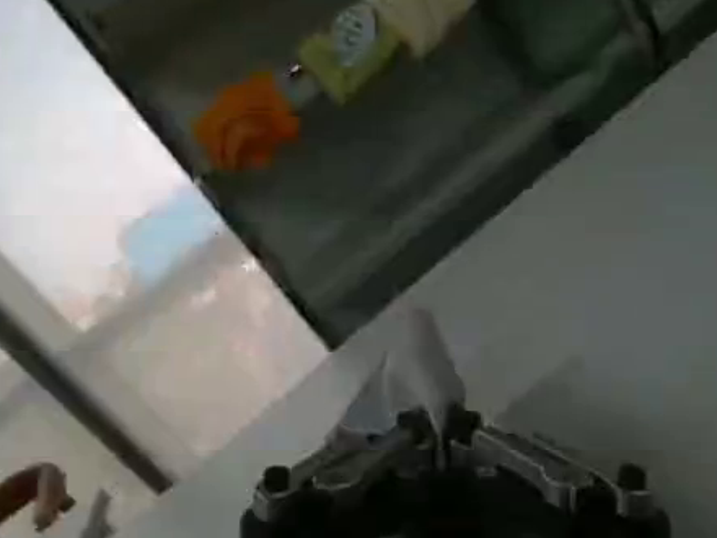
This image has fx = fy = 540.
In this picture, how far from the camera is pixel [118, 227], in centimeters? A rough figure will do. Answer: 161 centimeters
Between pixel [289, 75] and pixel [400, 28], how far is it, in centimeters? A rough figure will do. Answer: 25 centimeters
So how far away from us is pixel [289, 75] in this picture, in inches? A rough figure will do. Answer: 46 inches
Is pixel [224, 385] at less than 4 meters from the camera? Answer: Yes
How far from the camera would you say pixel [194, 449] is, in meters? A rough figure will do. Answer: 1.75 meters
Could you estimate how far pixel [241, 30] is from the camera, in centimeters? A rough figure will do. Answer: 144 centimeters
